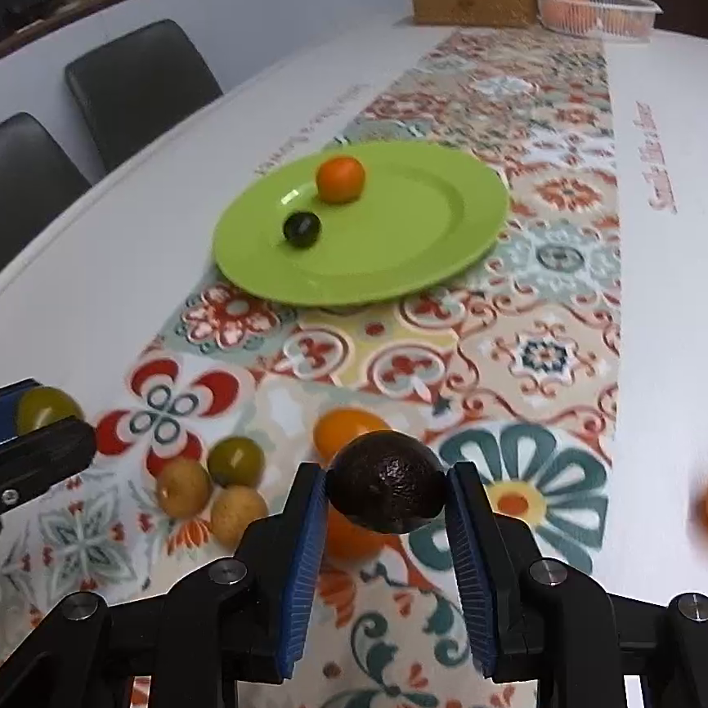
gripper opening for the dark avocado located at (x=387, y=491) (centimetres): 2.8
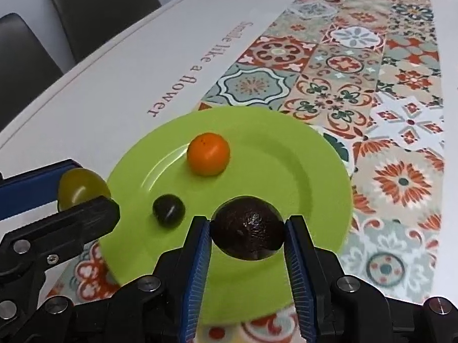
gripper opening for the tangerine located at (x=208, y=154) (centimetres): 4.0
